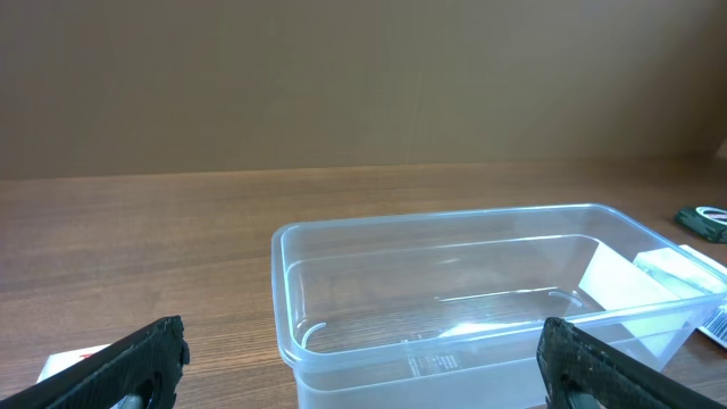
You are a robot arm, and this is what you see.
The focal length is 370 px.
Query: How far off is the container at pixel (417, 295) from the hand's fingertips?
Result: Approximately 25.9 centimetres
